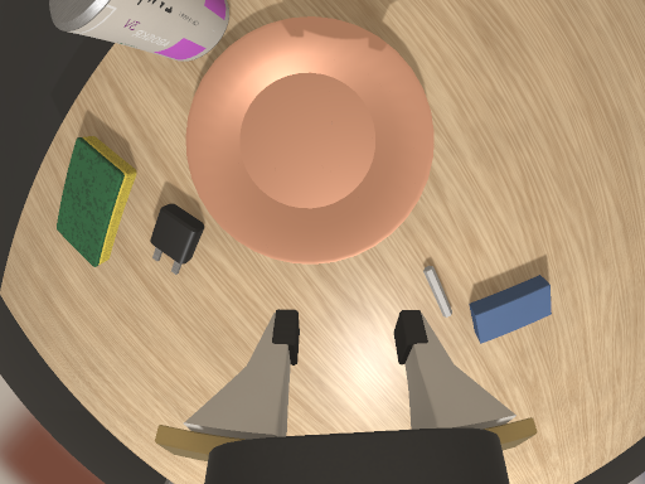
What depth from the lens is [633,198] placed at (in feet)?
0.601

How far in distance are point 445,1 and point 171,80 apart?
21.9 centimetres

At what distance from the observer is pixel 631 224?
191 millimetres

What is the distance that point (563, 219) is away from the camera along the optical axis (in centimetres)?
20.3

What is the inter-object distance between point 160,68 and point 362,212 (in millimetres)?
203

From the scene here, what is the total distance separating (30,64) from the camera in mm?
809

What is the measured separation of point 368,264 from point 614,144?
0.248m

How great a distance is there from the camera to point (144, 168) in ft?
0.770

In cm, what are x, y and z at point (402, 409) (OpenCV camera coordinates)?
(8.5, 17.7, 28.8)

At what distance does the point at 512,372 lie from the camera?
25.8cm

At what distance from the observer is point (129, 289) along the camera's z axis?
0.924 feet

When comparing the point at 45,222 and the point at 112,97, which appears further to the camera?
the point at 45,222

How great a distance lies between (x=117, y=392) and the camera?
35.8 cm

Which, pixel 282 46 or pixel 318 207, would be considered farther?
pixel 318 207

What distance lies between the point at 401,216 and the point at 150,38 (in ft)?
0.649

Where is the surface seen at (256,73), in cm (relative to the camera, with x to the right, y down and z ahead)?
(-4.6, -11.8, 19.1)

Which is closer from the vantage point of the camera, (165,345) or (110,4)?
(110,4)
